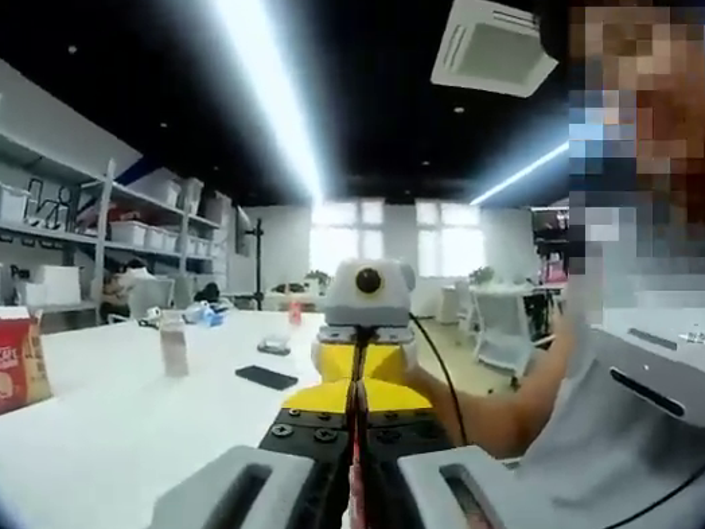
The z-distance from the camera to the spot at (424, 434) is 6.9 centimeters.
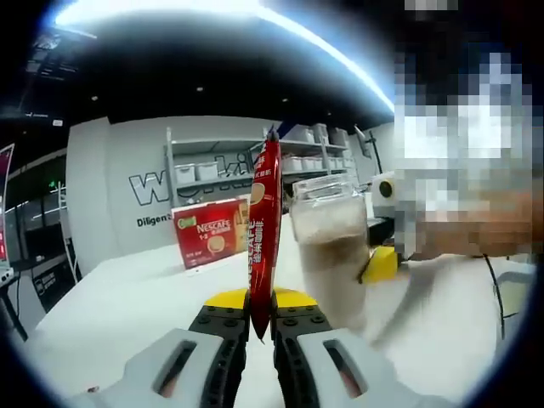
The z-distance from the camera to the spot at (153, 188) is 225.0 centimeters.
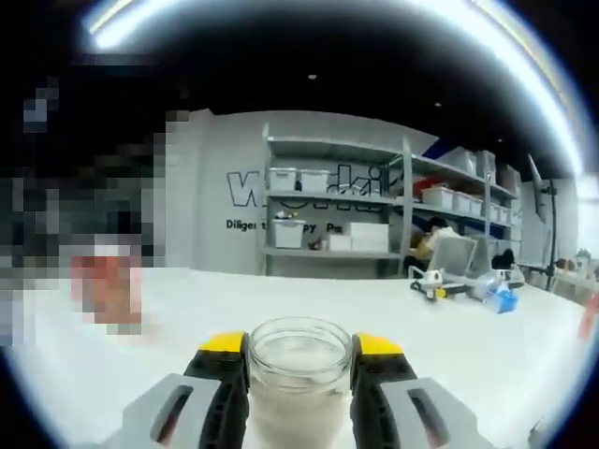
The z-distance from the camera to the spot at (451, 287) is 51.3 centimeters.
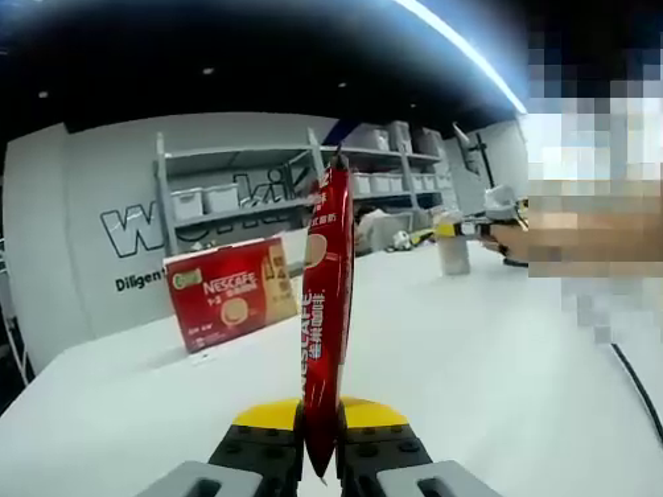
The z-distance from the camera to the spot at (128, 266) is 204.4 centimeters.
